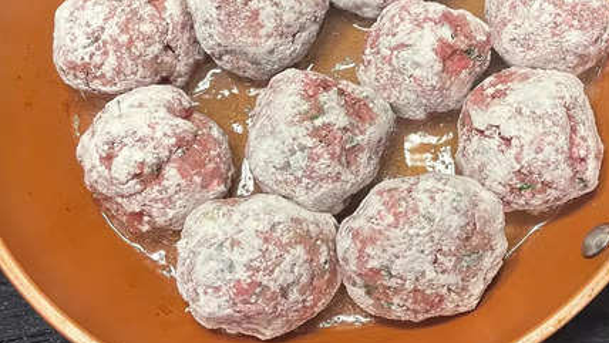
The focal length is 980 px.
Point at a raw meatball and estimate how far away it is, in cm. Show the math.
Pixel: (421, 246)
Edges: (342, 275), (502, 217)
Span in the image = √((502 − 342)² + (275 − 217)²) = 170 px
Real span ≈ 6.0 cm
Depth = focal length × real span ÷ span in the image = 980 × 6.0 ÷ 170 = 34.6 cm
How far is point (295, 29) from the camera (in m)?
0.376
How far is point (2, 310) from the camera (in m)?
0.404
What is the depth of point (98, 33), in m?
0.368
